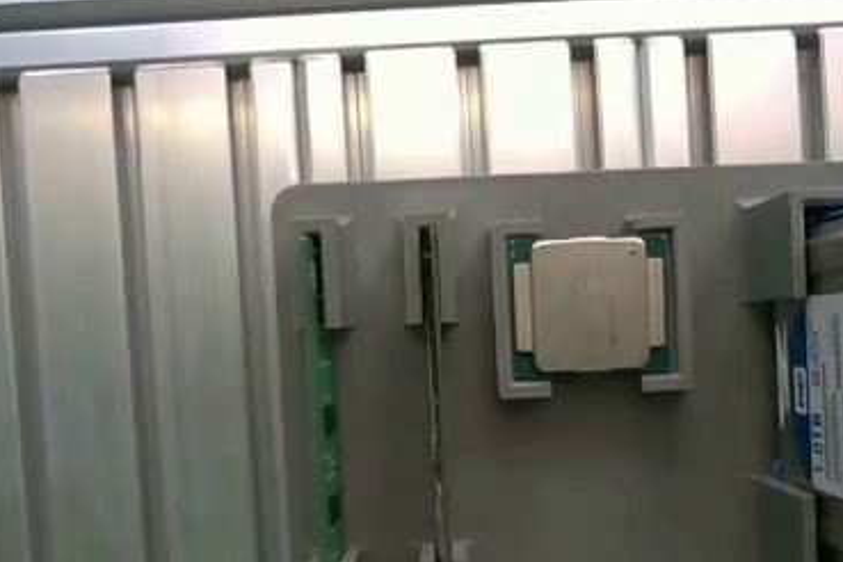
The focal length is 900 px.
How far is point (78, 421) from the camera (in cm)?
31.0
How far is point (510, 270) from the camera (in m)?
0.297
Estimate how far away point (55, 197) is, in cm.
30.8
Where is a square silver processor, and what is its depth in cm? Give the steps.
Pixel: (588, 282)
Edge pixels: (588, 238), (592, 370)
Apparent size = √((592 - 588)² + (370 - 238)²) = 132 px
Actual size ≈ 4.3 cm
Distance = focal length · actual size / apparent size = 900 · 4.3 / 132 = 29.3 cm
